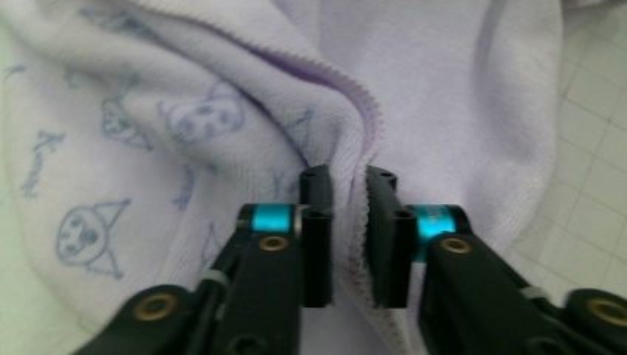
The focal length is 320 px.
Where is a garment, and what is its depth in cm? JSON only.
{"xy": [222, 117], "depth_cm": 11.6}
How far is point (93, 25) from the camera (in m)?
0.129
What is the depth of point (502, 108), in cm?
13.6
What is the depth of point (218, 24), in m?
0.120
